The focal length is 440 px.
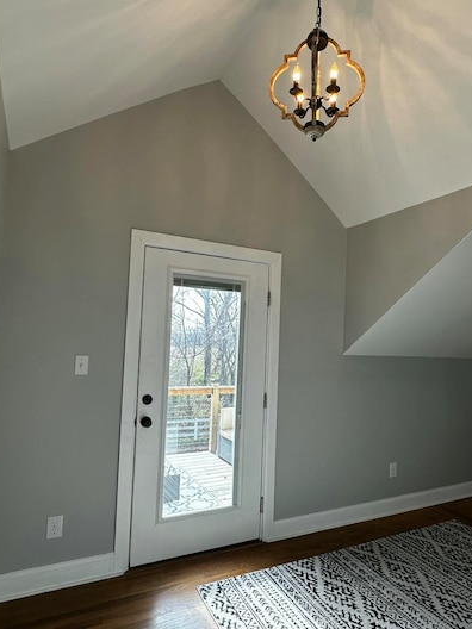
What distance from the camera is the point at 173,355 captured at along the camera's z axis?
2.69 m

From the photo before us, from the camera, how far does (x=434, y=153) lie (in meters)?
2.29

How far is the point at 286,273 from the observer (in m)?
3.02

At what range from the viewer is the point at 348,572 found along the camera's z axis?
245 cm

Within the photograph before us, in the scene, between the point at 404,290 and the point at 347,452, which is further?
the point at 347,452

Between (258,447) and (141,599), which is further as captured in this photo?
(258,447)

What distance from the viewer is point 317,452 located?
10.2 ft

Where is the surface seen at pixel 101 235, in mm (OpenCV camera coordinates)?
(-729, -434, 2522)

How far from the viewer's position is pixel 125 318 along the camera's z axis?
8.42 ft

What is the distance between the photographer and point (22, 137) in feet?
7.42

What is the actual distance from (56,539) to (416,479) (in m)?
2.70

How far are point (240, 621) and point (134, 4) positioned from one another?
264 centimetres

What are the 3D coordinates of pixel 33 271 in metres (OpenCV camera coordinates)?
(-1.03, -0.22, 2.37)

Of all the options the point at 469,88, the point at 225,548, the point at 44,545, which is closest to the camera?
the point at 469,88

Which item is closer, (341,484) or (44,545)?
(44,545)

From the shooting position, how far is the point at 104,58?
196 cm

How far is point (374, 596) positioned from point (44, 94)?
2869 millimetres

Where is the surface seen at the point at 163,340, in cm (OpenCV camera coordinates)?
(-42, 15, 265)

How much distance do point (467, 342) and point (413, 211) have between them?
1.44 metres

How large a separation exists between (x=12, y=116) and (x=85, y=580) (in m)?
2.33

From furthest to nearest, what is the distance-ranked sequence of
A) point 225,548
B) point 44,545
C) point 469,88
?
1. point 225,548
2. point 44,545
3. point 469,88

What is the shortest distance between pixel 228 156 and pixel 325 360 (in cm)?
154

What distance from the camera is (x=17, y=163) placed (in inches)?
92.7
